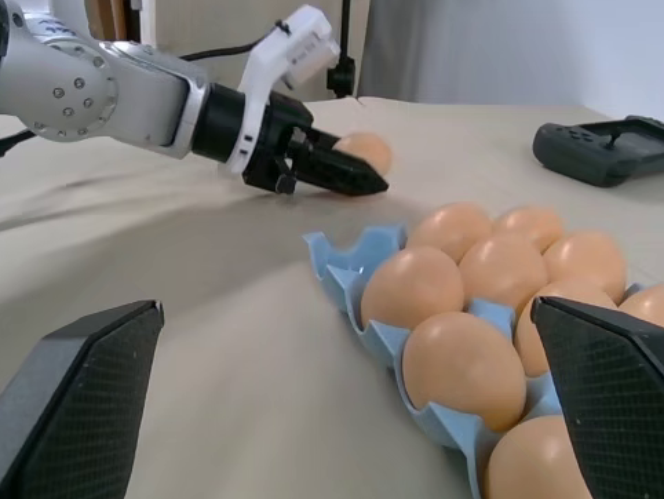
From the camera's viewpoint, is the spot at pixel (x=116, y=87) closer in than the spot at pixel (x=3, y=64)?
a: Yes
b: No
b: No

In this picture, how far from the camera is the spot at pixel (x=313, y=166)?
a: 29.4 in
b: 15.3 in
b: 15.3 in

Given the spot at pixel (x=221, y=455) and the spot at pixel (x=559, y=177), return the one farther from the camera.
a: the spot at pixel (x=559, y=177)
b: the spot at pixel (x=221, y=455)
a: the spot at pixel (x=559, y=177)

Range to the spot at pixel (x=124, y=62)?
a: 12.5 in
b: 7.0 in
a: 12.5 in

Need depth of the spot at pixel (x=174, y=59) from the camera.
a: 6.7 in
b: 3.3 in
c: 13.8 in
c: 13.8 in

